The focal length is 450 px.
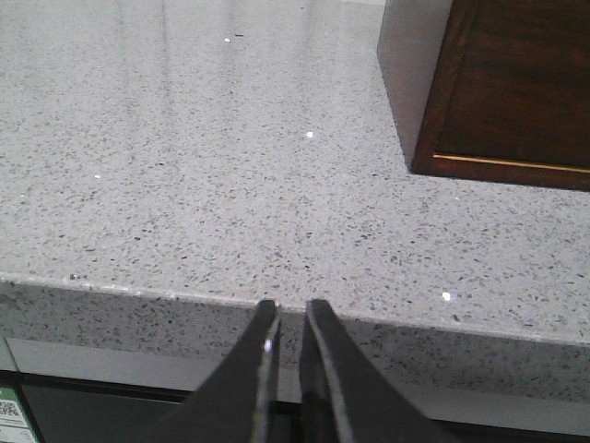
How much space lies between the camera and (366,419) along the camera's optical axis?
67mm

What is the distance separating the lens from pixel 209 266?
200mm

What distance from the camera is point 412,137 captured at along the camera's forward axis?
0.28 metres

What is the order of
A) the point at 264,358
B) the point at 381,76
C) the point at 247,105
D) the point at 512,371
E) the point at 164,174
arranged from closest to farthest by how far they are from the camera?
the point at 264,358, the point at 512,371, the point at 164,174, the point at 247,105, the point at 381,76

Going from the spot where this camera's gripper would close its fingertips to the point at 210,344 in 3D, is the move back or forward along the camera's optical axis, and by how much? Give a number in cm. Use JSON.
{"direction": "forward", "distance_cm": 7.6}

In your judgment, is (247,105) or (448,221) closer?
(448,221)

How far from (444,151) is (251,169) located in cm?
11.4

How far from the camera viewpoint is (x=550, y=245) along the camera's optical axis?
22.8 cm

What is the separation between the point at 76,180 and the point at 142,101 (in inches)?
4.35

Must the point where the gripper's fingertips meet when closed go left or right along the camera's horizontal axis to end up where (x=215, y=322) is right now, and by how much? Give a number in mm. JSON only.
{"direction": "left", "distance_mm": 33}

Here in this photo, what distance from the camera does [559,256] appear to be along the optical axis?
222mm

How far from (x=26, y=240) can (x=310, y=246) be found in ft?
0.42

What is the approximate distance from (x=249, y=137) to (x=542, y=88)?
17.3 cm

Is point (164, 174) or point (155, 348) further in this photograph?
point (164, 174)

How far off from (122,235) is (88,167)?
6.8cm

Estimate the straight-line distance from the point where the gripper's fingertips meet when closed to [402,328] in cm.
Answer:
8.1

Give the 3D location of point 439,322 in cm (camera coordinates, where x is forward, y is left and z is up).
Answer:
(18.2, -5.7, -4.8)

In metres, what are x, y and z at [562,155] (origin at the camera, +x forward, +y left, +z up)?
(0.262, -0.152, 0.027)

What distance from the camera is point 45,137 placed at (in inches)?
11.19

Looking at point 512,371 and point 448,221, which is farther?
point 448,221

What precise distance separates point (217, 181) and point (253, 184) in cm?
2.0

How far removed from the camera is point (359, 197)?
0.829 feet

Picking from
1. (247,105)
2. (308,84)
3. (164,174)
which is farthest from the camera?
(308,84)

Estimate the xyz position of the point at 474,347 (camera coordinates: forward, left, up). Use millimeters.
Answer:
(182, -71, -57)

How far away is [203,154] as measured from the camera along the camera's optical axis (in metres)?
0.28

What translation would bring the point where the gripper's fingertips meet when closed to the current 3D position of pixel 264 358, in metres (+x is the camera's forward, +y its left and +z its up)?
(-0.033, 0.005, 0.004)

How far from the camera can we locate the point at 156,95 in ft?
1.15
